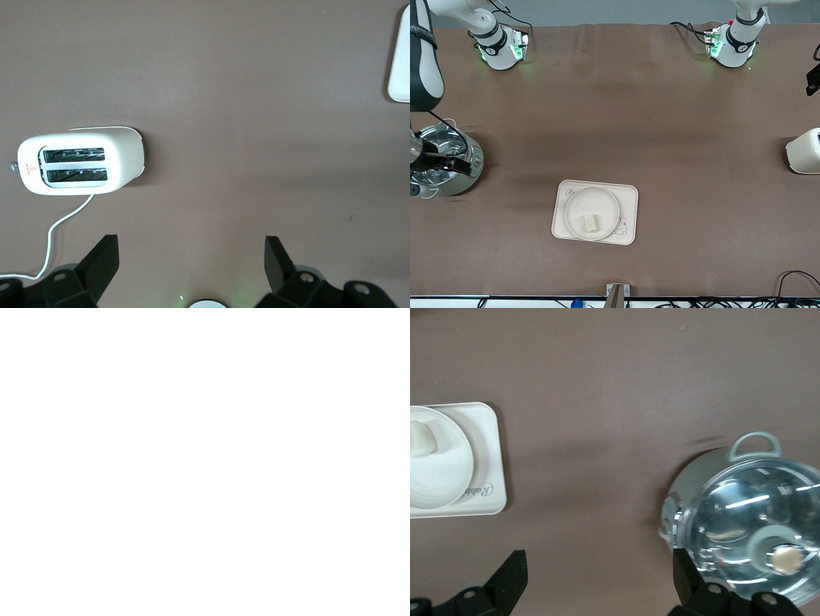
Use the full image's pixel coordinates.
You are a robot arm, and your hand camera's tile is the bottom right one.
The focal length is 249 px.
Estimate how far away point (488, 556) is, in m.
0.518
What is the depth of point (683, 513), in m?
0.375
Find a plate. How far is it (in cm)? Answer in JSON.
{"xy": [448, 479], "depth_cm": 49.1}
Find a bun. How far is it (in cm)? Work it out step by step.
Pixel: (421, 439)
Edges: (423, 423), (423, 456)
Apparent span = 456 − 423 = 33 px
Physical span ≈ 6.3 cm
Distance = focal length × physical span / apparent span = 249 × 6.3 / 33 = 47.5 cm
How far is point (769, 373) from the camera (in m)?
0.451
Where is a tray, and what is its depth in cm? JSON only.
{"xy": [489, 463], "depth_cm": 48.5}
